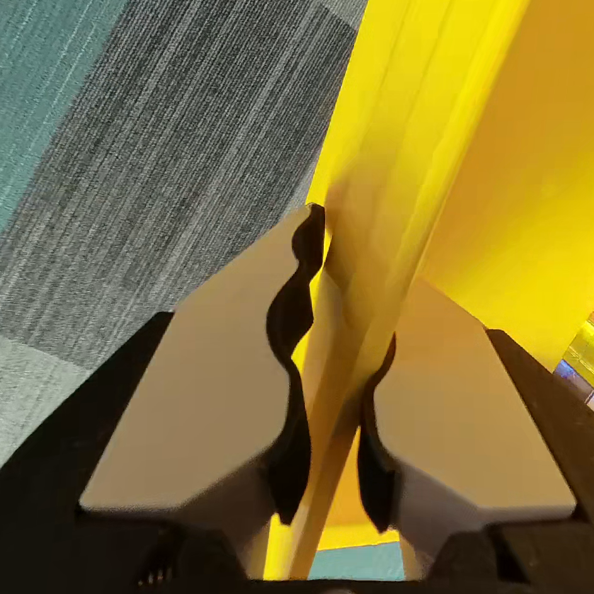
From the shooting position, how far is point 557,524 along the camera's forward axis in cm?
6.2

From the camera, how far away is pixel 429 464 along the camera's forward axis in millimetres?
70

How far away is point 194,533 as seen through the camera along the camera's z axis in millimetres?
69

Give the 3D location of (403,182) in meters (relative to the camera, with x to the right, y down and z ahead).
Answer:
(0.020, -0.021, 0.091)

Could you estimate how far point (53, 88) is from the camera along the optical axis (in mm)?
995

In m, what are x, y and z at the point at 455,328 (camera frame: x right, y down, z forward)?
(0.032, 0.006, 0.096)

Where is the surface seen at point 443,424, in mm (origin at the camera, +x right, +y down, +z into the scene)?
(23, 19, 76)

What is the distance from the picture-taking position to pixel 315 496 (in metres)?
0.12

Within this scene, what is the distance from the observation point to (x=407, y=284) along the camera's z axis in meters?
0.09

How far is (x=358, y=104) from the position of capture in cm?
12.7

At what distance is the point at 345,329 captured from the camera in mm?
105

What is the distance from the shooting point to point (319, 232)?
12.2 cm
